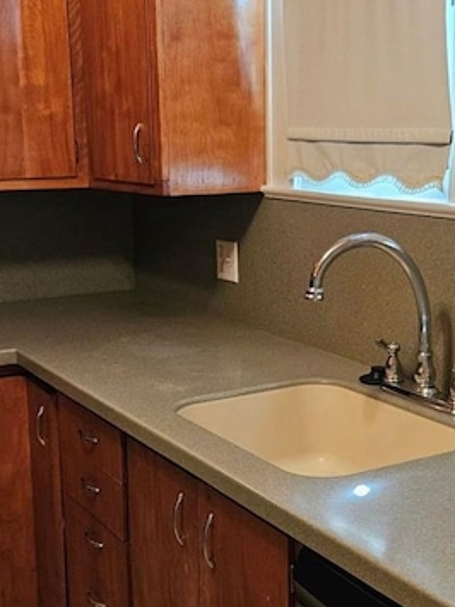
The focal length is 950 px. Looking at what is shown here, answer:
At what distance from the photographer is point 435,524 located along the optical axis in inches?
51.0

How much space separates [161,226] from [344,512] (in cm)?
183

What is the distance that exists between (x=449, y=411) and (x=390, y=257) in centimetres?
40

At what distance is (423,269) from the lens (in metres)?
1.97

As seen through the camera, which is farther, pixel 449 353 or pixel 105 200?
pixel 105 200

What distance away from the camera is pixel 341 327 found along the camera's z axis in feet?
7.36

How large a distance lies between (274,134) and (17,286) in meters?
1.06

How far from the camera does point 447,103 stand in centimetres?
194

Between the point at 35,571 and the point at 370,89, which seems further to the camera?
the point at 35,571

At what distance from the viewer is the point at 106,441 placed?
2.04 meters

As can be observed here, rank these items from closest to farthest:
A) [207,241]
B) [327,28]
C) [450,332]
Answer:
[450,332], [327,28], [207,241]

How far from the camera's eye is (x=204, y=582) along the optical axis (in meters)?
1.68

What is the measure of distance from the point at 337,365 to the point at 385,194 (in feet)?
1.34

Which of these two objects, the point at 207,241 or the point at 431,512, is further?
the point at 207,241

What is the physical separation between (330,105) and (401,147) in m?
0.28

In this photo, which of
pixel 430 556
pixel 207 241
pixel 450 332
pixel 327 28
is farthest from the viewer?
pixel 207 241

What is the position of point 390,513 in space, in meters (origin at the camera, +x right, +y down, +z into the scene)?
(0.23, 0.30, 1.34)

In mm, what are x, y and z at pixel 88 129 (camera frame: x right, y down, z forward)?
(-391, -492, 2739)

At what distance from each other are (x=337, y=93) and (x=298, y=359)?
2.08 feet

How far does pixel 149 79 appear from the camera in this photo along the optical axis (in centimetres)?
237

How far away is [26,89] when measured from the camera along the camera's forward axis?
266 centimetres

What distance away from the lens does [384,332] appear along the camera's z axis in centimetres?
210

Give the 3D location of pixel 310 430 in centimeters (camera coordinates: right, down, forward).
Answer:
(18, 28, 207)
